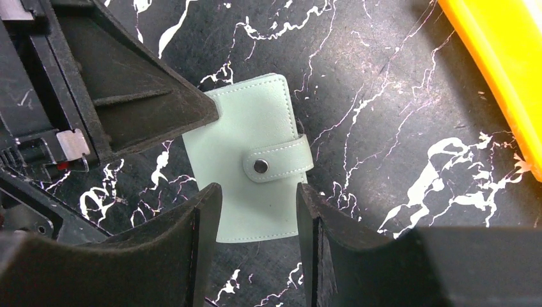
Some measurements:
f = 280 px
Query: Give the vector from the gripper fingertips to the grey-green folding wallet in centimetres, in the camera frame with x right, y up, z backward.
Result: [-0.7, 2.1, -3.3]
